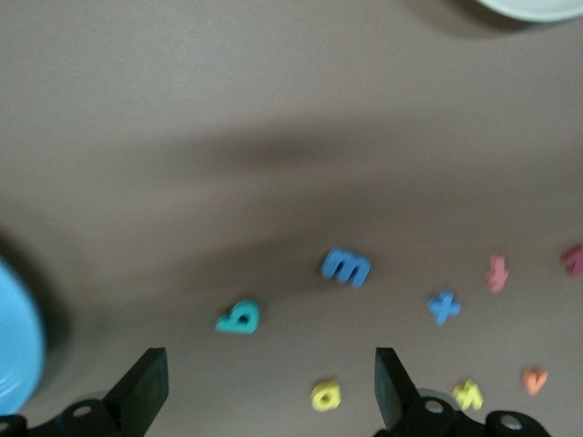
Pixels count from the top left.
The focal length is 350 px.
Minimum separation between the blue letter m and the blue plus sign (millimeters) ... 70mm
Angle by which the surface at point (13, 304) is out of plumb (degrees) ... 77 deg
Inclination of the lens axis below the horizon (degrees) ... 70 deg
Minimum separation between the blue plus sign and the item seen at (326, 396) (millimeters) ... 109mm
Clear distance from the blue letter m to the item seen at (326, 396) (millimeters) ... 105mm
